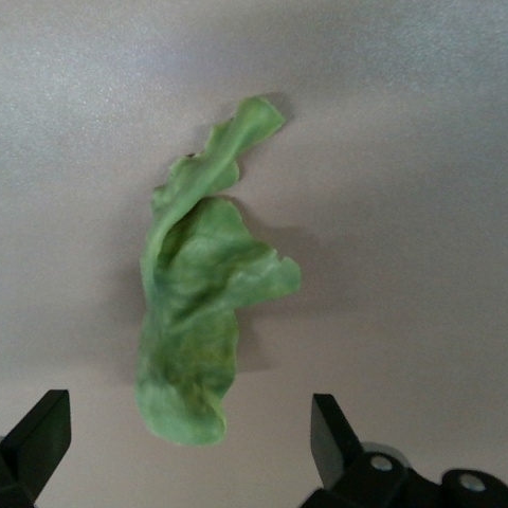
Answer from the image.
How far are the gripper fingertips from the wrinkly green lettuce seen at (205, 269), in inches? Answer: Around 2in to the wrinkly green lettuce seen at (205, 269).
